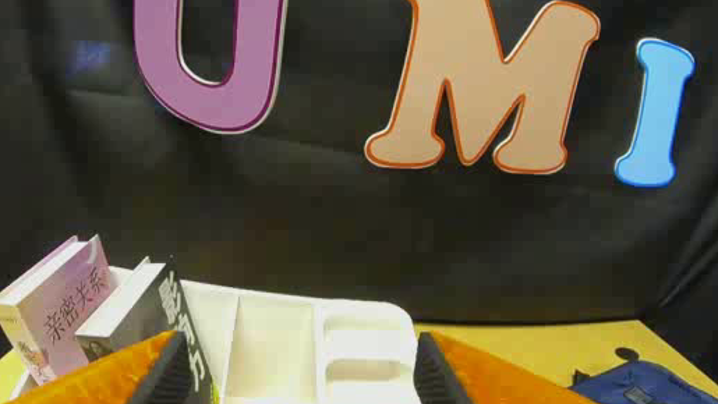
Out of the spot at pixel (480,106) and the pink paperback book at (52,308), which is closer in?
The pink paperback book at (52,308).
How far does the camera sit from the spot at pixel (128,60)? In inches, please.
18.4 inches.
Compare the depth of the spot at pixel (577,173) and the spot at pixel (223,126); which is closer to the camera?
The spot at pixel (223,126).
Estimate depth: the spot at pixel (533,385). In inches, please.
4.6 inches.
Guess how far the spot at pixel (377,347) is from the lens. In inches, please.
15.8 inches.
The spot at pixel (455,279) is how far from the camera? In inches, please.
26.7 inches.
